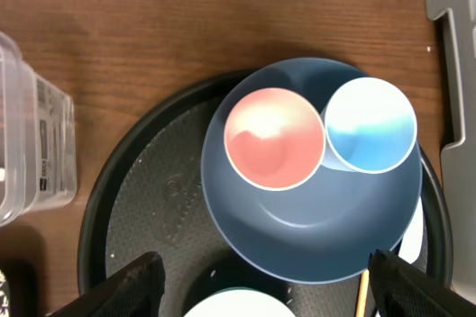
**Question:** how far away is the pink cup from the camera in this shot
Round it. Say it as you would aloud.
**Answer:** Nine inches.

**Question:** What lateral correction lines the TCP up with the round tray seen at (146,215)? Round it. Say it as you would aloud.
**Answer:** Five inches left.

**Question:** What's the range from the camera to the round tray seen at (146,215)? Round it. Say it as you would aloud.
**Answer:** Eleven inches.

